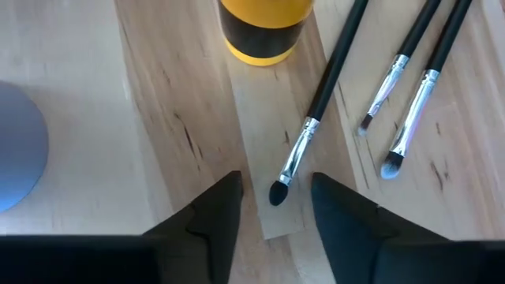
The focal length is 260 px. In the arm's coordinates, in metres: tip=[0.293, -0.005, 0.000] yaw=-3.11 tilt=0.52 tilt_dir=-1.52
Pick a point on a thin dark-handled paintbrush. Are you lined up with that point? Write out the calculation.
Thin dark-handled paintbrush: pixel (279, 188)
Spot straight below the gripper: (277, 188)
Gap right in the picture: about 0.001 m
Gap up in the picture: about 0.001 m
Picture right, in the arm's axes = (cos(yaw), sin(yaw)) = (cos(-3.11), sin(-3.11)) = (-1.000, -0.032)
Picture up, in the arm's axes = (-sin(yaw), cos(yaw)) = (0.032, -1.000)
Move = gap right * picture right + gap up * picture up = 0.001 * (-1.000, -0.032) + 0.001 * (0.032, -1.000) = (-0.001, -0.001) m
Goal = tip + move = (0.293, -0.005) + (-0.001, -0.001) = (0.292, -0.006) m
Length of the move = sqrt((-0.001)^2 + (-0.001)^2) = 0.001 m
Lined up (within 0.02 m)? 0.001 < 0.02, so yes
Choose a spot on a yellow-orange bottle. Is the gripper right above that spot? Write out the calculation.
Yellow-orange bottle: pixel (262, 23)
Spot straight below the gripper: (277, 188)
Gap right in the picture: about -0.006 m
Gap up in the picture: about 0.049 m
Picture right, in the arm's axes = (cos(yaw), sin(yaw)) = (cos(-3.11), sin(-3.11)) = (-1.000, -0.032)
Picture up, in the arm's axes = (-sin(yaw), cos(yaw)) = (0.032, -1.000)
Move = gap right * picture right + gap up * picture up = -0.006 * (-1.000, -0.032) + 0.049 * (0.032, -1.000) = (0.008, -0.049) m
Goal = tip + move = (0.293, -0.005) + (0.008, -0.049) = (0.301, -0.054) m
Length of the move = sqrt(0.008^2 + (-0.049)^2) = 0.050 m
Lined up (within 0.02 m)? 0.050 >= 0.02, so no
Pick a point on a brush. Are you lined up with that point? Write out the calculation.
Brush: pixel (390, 169)
Spot straight below the gripper: (277, 188)
Gap right in the picture: about 0.047 m
Gap up in the picture: about 0.009 m
Picture right, in the arm's axes = (cos(yaw), sin(yaw)) = (cos(-3.11), sin(-3.11)) = (-1.000, -0.032)
Picture up, in the arm's axes = (-sin(yaw), cos(yaw)) = (0.032, -1.000)
Move = gap right * picture right + gap up * picture up = 0.047 * (-1.000, -0.032) + 0.009 * (0.032, -1.000) = (-0.047, -0.011) m
Goal = tip + move = (0.293, -0.005) + (-0.047, -0.011) = (0.246, -0.016) m
Length of the move = sqrt((-0.047)^2 + (-0.011)^2) = 0.048 m
Lined up (within 0.02 m)? 0.048 >= 0.02, so no
